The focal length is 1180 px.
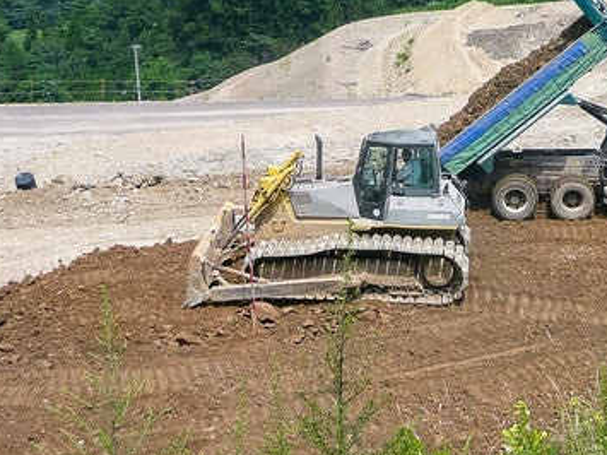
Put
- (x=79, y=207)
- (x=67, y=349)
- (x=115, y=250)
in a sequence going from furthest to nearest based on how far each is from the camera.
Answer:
(x=79, y=207), (x=115, y=250), (x=67, y=349)

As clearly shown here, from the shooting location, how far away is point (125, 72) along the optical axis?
57616 millimetres

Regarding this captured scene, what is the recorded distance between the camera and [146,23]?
61064 millimetres

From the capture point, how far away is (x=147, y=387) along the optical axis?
12.6 m

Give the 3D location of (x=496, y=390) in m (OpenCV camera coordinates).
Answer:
(2.00, 1.70, 12.17)

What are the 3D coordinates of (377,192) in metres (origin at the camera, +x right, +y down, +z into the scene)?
(0.95, -0.45, 15.18)

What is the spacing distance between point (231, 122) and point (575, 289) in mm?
15819

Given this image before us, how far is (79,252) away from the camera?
62.0 ft

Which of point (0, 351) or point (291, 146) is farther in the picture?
point (291, 146)

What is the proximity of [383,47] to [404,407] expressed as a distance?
33.9 meters

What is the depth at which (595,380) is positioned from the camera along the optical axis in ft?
39.8

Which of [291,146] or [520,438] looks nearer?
[520,438]

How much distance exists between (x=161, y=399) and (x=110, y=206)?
32.5 feet

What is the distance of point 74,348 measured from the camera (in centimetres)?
1433

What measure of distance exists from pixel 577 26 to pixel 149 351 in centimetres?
833

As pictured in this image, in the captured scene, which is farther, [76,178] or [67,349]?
[76,178]

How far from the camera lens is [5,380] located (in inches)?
533

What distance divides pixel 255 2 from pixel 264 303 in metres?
44.7

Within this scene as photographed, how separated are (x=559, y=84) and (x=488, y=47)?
23633 mm

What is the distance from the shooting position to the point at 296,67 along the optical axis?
4559 centimetres

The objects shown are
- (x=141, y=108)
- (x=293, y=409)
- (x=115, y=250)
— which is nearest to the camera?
(x=293, y=409)

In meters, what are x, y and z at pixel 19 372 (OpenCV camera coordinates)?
(-3.18, 1.63, 13.80)

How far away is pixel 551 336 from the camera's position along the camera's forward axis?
530 inches
